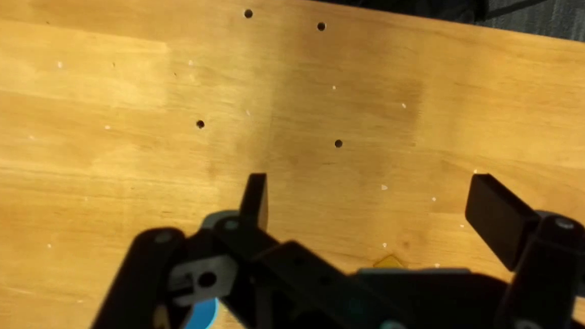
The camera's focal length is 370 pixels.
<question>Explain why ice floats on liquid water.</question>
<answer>Ice floats because it is less dense than liquid water.</answer>
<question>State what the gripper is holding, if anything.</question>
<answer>The gripper does not appear to be holding anything.</answer>
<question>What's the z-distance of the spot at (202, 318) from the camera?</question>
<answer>About 0.404 meters.</answer>
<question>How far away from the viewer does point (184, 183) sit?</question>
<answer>About 0.444 meters.</answer>
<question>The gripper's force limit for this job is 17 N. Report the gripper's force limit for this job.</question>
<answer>17 N</answer>
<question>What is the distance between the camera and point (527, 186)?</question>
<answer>About 0.444 meters.</answer>
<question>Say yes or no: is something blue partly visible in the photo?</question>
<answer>Yes, partly visible.</answer>
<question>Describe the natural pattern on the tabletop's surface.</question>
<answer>Wood grain</answer>
